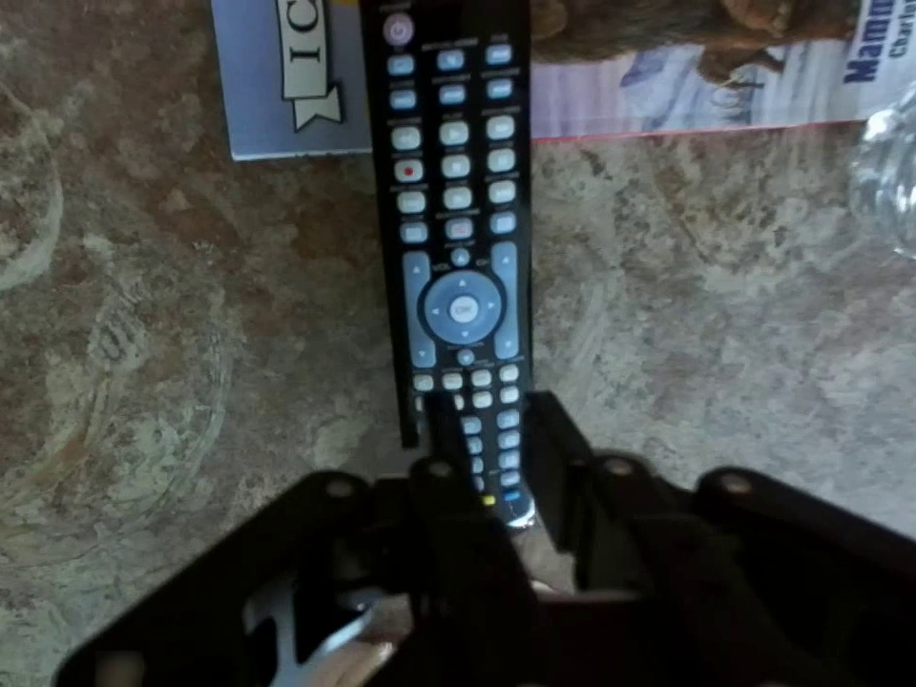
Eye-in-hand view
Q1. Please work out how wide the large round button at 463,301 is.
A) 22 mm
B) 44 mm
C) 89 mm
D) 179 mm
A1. A

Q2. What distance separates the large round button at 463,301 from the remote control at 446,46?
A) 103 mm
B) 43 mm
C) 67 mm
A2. C

